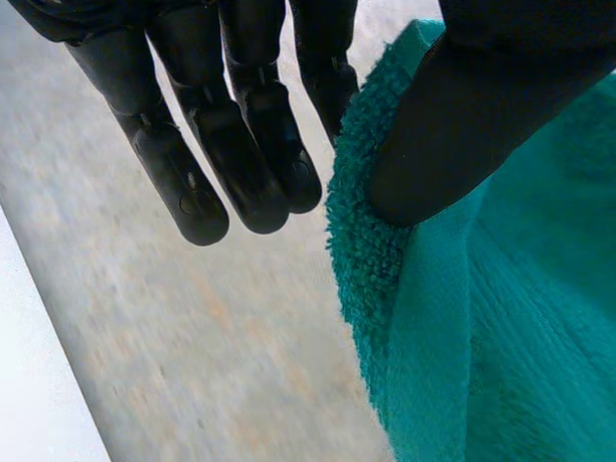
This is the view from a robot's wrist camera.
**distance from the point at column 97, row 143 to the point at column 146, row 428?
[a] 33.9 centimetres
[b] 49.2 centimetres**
b

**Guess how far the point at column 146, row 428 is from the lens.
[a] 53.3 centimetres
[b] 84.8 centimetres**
a

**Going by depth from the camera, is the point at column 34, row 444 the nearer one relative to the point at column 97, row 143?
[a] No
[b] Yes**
b

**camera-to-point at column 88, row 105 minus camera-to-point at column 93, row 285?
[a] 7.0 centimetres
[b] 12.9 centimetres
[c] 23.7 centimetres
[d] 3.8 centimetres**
b

